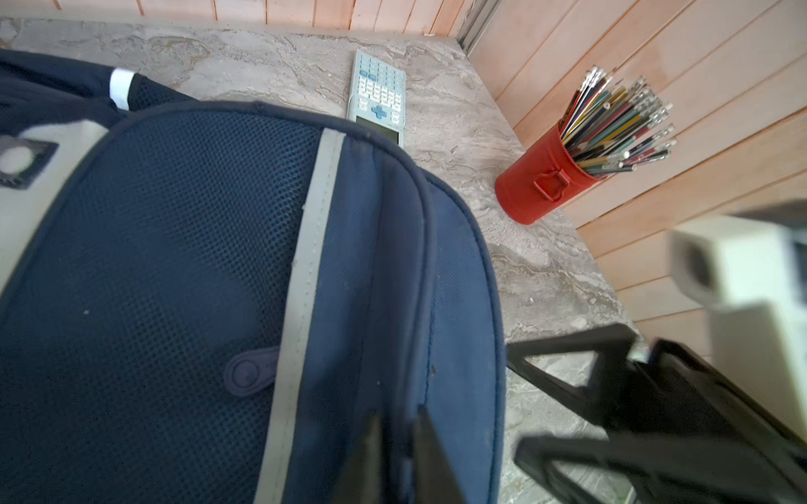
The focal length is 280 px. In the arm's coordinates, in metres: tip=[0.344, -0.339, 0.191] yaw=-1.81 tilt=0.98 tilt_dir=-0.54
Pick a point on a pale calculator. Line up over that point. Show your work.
Pale calculator: at (376, 106)
Going straight down, the gripper lands at: (393, 423)
Offset right in the image ≈ 0.044 m (measured in the arm's xy plane; from this camera angle, the point appears left of the landing spot)
Offset up in the image ≈ 0.347 m
Image right, in the arm's axes = (cos(yaw), sin(yaw)) = (cos(-1.81), sin(-1.81)) = (-0.237, -0.972)
Image up, in the arm's axes = (-sin(yaw), cos(yaw)) = (0.972, -0.237)
Move = offset right × image right + offset up × image up = 0.044 × (-0.237, -0.972) + 0.347 × (0.972, -0.237) = (0.327, -0.125) m
Goal = tip + move = (0.344, -0.339) + (0.327, -0.125) = (0.671, -0.464) m
Length of the move = √(0.327² + (-0.125)²) = 0.350 m
Lined up before moving (within 0.02 m)? 0.350 ≥ 0.02, so no
